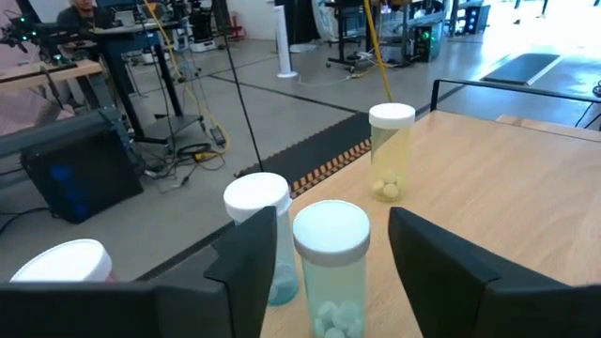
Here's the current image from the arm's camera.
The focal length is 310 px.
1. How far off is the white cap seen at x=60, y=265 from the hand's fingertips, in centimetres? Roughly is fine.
9 centimetres
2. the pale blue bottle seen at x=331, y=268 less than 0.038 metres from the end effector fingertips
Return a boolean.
true
